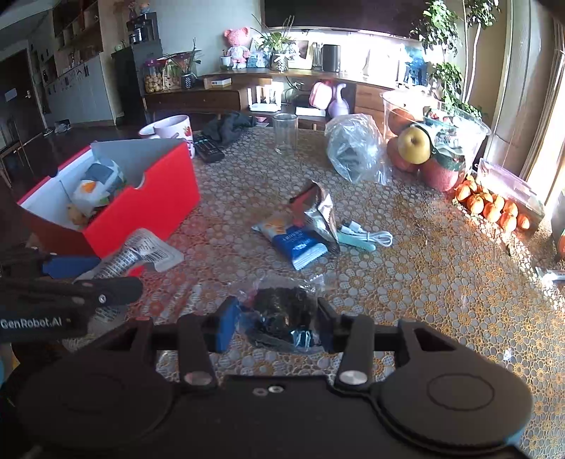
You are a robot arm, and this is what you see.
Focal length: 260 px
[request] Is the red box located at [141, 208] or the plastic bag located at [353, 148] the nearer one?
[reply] The red box.
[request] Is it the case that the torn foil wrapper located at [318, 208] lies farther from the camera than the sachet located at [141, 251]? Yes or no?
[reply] Yes.
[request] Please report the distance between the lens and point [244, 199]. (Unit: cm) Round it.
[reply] About 42 centimeters.
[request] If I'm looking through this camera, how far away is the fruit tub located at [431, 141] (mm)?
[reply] About 387 millimeters.
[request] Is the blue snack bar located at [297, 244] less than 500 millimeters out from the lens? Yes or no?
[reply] Yes.
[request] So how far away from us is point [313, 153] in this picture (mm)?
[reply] About 545 millimeters.
